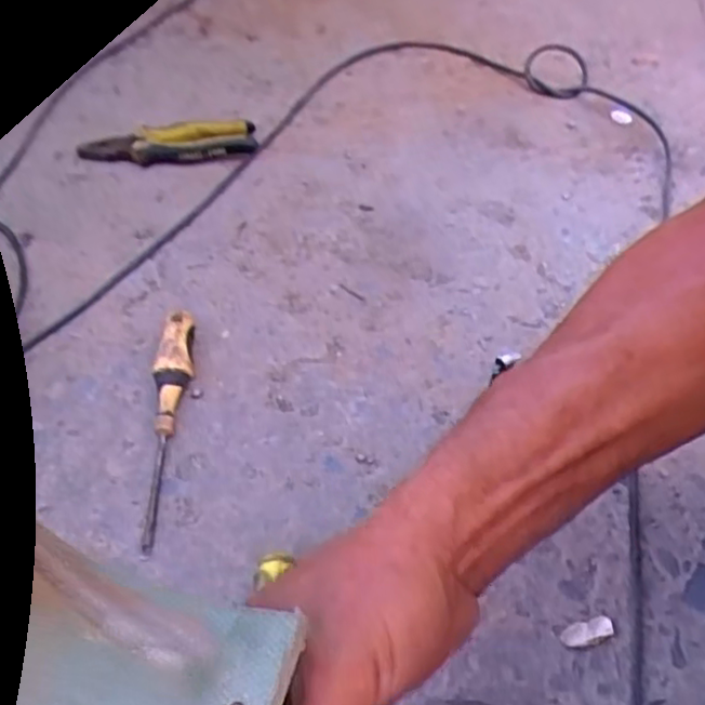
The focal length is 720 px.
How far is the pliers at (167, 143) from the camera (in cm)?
80.9
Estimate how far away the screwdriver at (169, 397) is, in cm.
57.8
